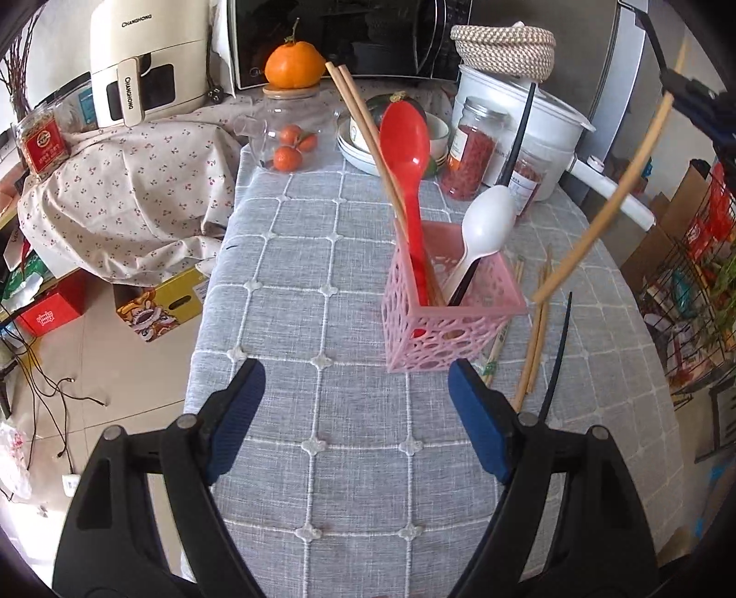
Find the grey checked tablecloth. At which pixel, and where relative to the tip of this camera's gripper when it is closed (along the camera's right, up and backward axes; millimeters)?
(322, 258), offset (-33, 67, -159)

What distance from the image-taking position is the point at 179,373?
507 millimetres

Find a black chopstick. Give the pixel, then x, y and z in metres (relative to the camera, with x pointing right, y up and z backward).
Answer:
(560,350), at (0.219, -0.065, -0.238)

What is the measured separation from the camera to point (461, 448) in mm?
185

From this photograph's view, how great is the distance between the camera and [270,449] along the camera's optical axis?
0.178 metres

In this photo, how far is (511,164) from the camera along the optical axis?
0.165m

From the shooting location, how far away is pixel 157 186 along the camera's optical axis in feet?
1.225

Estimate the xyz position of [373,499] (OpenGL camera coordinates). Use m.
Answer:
(0.013, -0.149, -0.161)

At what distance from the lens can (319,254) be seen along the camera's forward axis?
292mm

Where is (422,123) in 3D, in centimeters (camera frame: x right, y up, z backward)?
(3.5, 8.8, -12.9)

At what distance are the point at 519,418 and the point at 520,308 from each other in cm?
9.9

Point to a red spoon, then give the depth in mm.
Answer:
[407,138], 136 mm

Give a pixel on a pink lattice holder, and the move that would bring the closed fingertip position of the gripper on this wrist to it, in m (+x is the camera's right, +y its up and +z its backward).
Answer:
(442,313), offset (0.045, 0.022, -0.012)

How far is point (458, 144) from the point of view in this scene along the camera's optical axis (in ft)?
1.049

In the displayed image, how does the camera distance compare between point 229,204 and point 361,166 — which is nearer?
point 361,166

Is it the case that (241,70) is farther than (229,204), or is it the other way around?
(229,204)

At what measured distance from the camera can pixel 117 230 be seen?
371 millimetres

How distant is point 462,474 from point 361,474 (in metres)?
0.078

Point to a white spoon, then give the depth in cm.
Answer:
[488, 221], 16.5 cm

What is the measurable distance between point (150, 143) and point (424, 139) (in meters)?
0.446

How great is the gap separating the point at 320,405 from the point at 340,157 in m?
0.365

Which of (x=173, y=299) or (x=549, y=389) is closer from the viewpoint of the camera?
(x=549, y=389)
